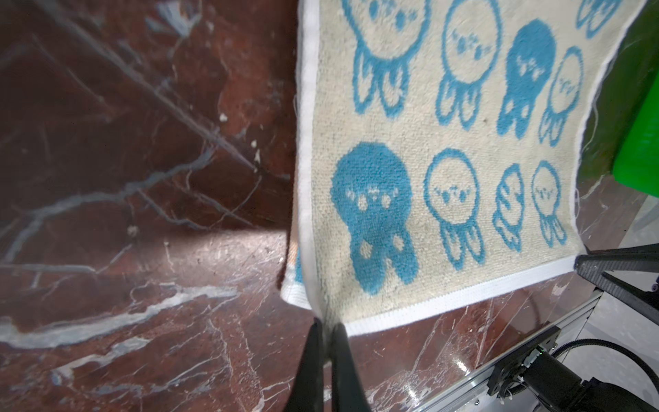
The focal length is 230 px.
farther from lens, the point at column 548, row 327 or the point at column 110, row 127: point at column 548, row 327
the point at column 310, row 144 distance from lens (millimeters): 111
spatial distance the point at column 85, row 201 to the point at column 310, row 144 (millimeters): 90
estimated 3D distance, the point at column 93, row 41 to the point at column 195, row 15 (millimeters): 33
distance camera to the point at column 195, row 15 (millimeters): 83
the point at column 600, row 283 z distance from camera (millimeters): 193
